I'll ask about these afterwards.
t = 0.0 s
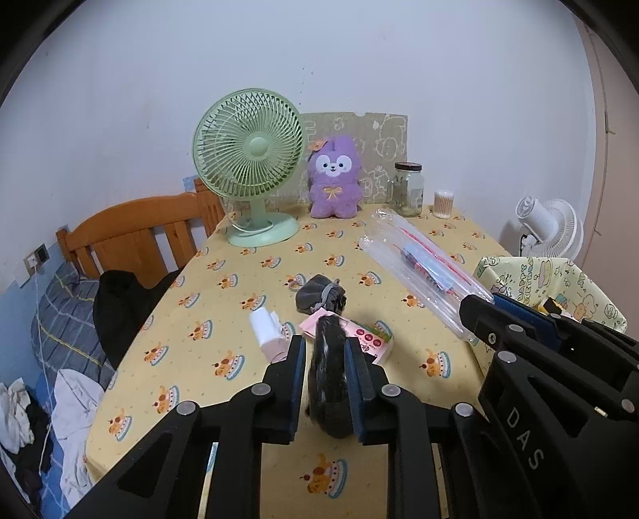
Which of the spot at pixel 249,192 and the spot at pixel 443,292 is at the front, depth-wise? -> the spot at pixel 443,292
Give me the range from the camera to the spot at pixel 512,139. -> 55.4 centimetres
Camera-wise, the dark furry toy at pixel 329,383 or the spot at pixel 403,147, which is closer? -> the dark furry toy at pixel 329,383
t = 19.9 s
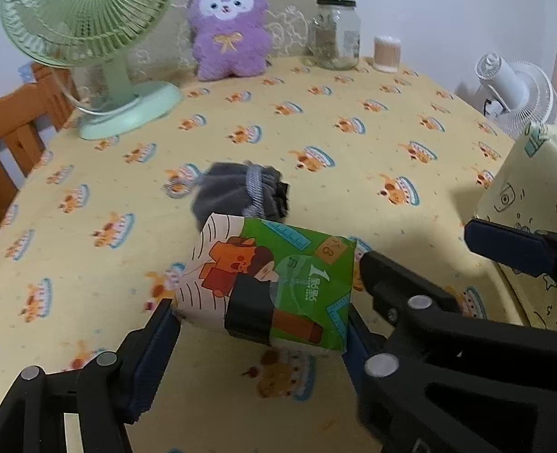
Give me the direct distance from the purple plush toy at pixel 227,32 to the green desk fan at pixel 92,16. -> 24.1 centimetres
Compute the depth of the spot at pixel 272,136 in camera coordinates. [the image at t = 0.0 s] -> 37.5 centimetres
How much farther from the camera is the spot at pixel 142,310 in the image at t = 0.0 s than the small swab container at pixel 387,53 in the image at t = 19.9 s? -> 20.4 centimetres
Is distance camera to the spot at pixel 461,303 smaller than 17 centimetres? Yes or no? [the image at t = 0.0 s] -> yes
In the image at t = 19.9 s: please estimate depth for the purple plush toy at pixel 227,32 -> 37.1 centimetres
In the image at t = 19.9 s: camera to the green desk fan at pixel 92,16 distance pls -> 17.7 centimetres
